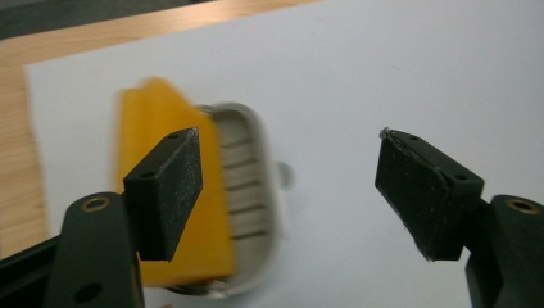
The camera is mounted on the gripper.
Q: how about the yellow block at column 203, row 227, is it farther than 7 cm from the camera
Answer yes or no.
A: Yes.
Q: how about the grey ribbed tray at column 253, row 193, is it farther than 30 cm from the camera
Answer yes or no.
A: No.
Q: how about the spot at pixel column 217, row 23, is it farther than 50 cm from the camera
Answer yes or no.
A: No.
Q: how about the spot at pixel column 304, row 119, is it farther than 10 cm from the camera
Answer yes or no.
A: Yes.
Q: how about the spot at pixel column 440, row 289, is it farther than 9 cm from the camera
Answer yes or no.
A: Yes.
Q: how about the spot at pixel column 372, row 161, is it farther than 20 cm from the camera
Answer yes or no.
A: Yes.
